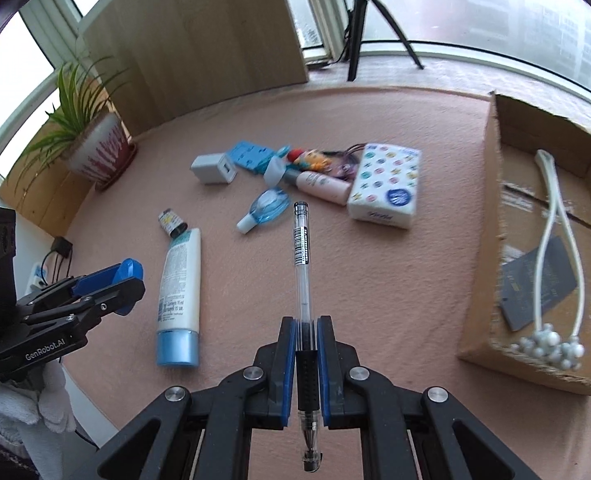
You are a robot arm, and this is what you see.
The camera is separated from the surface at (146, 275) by 26 cm.
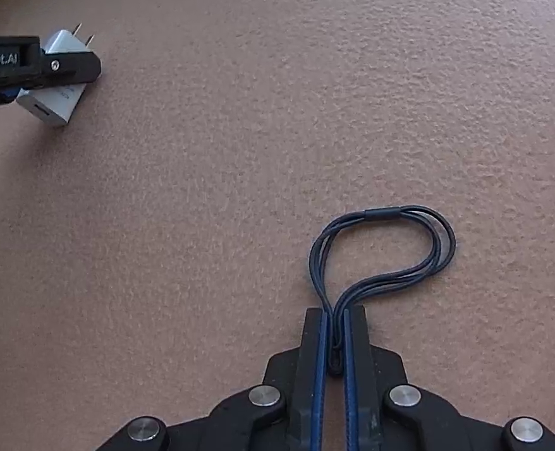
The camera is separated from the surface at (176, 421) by 13 cm.
